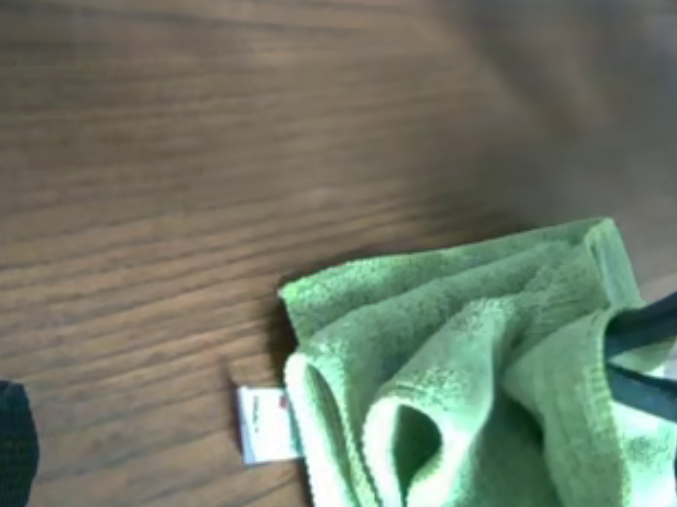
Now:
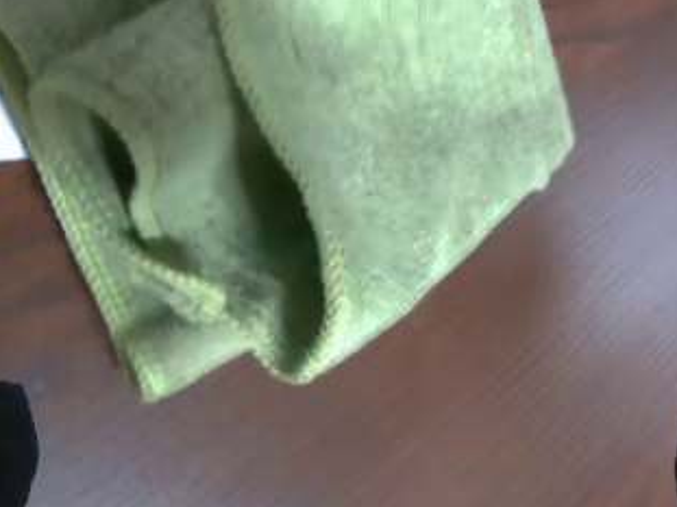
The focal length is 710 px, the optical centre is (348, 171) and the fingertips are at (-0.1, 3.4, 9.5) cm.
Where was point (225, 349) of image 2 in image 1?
out of view
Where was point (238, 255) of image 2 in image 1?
out of view
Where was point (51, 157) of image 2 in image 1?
[345, 459]
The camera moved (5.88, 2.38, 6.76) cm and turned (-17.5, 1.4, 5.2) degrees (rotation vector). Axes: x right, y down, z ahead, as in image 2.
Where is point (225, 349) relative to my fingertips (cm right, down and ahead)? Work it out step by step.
Match in image 1: out of view, so can't triangulate
Estimated depth ≈ 17.9 cm
Right of the camera = (x - centre x) × depth / focal length = (225 - 348) × 17.9 / 710 = -3.1 cm
Down from the camera = (y - centre y) × depth / focal length = (349 - 171) × 17.9 / 710 = 4.5 cm
Offset = (right, down, depth) - fingertips = (-3.1, 4.5, 17.9) - (-0.1, 3.4, 9.5) = (-3.0, 1.1, 8.4) cm
Between the fingers? no
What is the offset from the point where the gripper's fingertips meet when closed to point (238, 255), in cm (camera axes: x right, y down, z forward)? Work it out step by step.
Match in image 1: out of view, so can't triangulate
Estimated depth ≈ 16.7 cm
Right of the camera = (x - centre x) × depth / focal length = (238 - 348) × 16.7 / 710 = -2.6 cm
Down from the camera = (y - centre y) × depth / focal length = (255 - 171) × 16.7 / 710 = 2.0 cm
Offset = (right, down, depth) - fingertips = (-2.6, 2.0, 16.7) - (-0.1, 3.4, 9.5) = (-2.5, -1.4, 7.2) cm
Between the fingers? no
